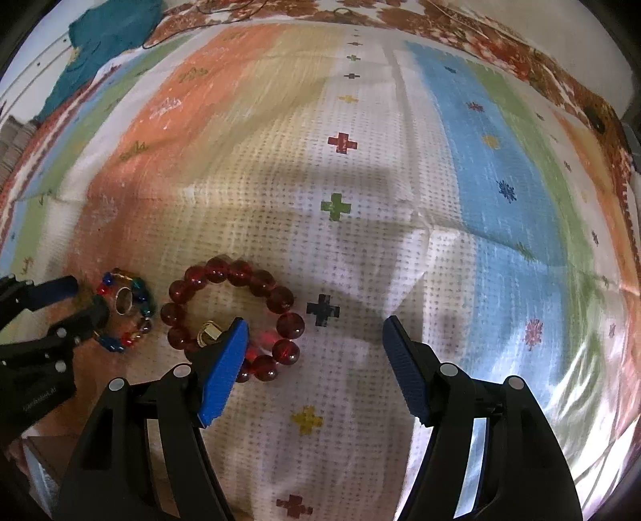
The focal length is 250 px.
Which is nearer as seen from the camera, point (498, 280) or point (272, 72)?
point (498, 280)

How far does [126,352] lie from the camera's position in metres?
0.111

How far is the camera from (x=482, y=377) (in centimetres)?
10.6

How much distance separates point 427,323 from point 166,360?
0.143 m

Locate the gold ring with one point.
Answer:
(209,334)

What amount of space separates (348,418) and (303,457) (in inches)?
1.25

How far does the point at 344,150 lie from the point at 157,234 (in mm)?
137

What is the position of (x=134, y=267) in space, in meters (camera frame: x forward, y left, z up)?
(0.130, 0.123, -0.004)

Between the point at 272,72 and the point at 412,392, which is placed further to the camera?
the point at 272,72

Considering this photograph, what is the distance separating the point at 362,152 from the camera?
154mm

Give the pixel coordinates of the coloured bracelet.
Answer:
[140,297]

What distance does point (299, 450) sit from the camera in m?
0.095

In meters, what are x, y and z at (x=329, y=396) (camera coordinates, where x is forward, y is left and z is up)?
(0.106, -0.004, -0.065)

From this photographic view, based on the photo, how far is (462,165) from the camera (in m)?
0.157

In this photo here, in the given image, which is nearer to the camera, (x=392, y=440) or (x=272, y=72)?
(x=392, y=440)

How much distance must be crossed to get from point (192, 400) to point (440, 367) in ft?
0.278

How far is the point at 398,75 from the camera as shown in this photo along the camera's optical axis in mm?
204

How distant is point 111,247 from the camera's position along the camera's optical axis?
0.134 metres

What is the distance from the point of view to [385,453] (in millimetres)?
92
